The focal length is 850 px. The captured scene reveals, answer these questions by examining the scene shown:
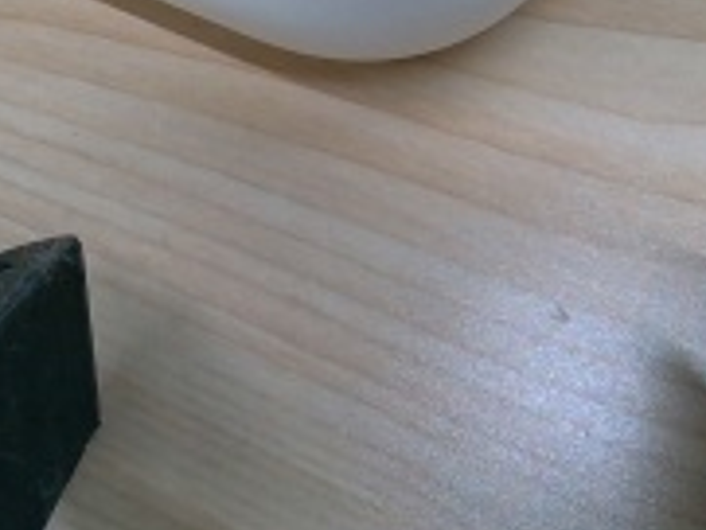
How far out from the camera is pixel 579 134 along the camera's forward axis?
0.122m

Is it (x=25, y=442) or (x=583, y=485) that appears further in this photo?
(x=583, y=485)

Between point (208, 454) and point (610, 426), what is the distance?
0.048 metres

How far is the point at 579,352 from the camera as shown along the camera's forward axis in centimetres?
10.6

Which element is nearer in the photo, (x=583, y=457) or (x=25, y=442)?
(x=25, y=442)

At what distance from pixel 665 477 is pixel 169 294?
64 millimetres

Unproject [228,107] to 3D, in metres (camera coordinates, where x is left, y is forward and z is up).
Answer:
(0.018, 0.122, 0.023)

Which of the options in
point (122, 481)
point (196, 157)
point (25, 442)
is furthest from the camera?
point (196, 157)

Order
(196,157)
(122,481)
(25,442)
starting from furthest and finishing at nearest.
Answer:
(196,157)
(122,481)
(25,442)

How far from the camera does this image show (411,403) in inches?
4.05

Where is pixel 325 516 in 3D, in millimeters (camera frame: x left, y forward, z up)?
(3, 96, -29)

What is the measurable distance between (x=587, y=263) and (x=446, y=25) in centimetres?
3.6

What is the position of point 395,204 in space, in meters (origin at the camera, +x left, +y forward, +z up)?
(-0.006, 0.115, 0.008)

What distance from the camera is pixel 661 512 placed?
98 millimetres

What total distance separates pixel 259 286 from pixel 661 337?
0.052 meters

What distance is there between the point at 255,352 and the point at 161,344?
1.2cm

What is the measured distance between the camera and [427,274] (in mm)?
111

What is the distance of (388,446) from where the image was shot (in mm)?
100

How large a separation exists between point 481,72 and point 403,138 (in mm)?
17

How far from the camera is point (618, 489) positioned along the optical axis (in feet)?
0.324

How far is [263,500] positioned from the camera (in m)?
0.097

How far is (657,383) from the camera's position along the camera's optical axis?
0.344 feet

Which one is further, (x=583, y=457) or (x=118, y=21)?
(x=118, y=21)
